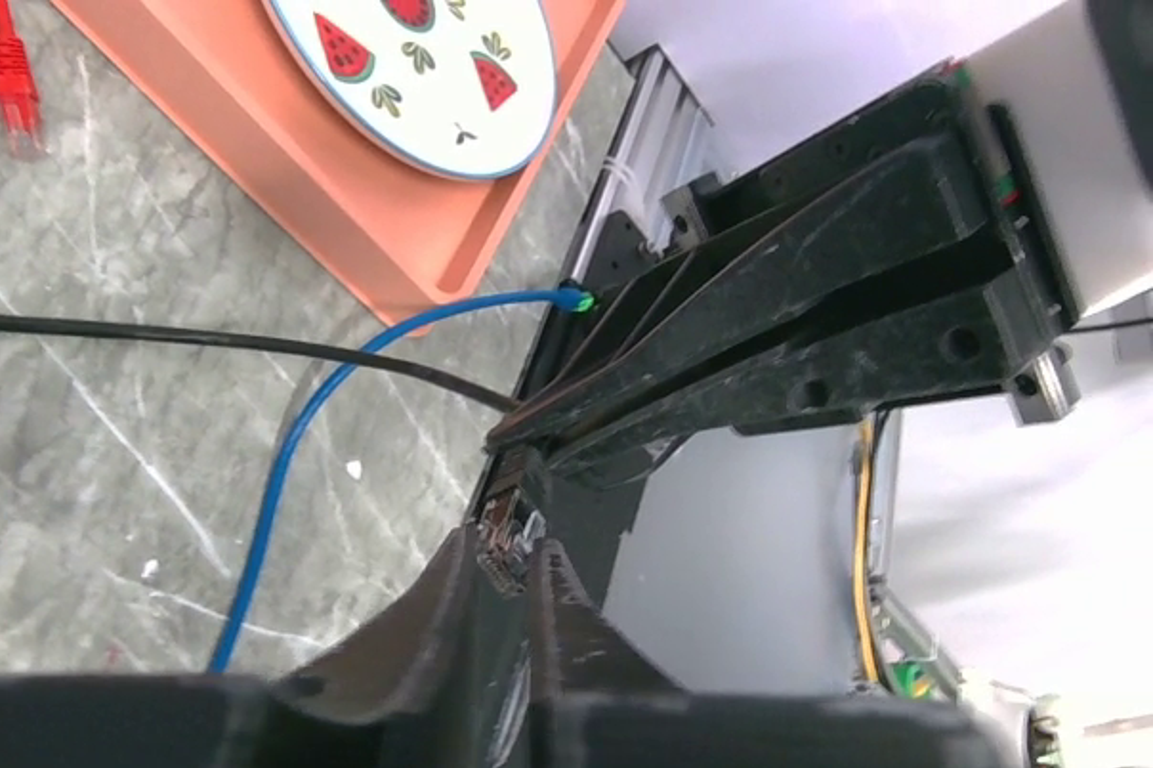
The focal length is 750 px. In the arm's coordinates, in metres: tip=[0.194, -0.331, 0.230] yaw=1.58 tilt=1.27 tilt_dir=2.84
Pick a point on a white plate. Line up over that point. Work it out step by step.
White plate: at (447, 81)
Where the gripper would land: (143, 600)
Error right in the picture ≈ 0.107 m
Error up in the picture ≈ 0.296 m
Picture right, in the arm's axes = (cos(yaw), sin(yaw)) = (cos(1.58), sin(1.58)) = (-0.009, 1.000)
Picture up, in the arm's axes = (-sin(yaw), cos(yaw)) = (-1.000, -0.009)
Move = error right * picture right + error up * picture up = 0.107 * (-0.009, 1.000) + 0.296 * (-1.000, -0.009) = (-0.297, 0.104) m
Target = tip + move = (0.194, -0.331) + (-0.297, 0.104) = (-0.103, -0.227) m
Distance to move = sqrt((-0.297)^2 + 0.104^2) = 0.315 m
Lined up before moving (within 0.02 m)? 0.315 >= 0.02, so no
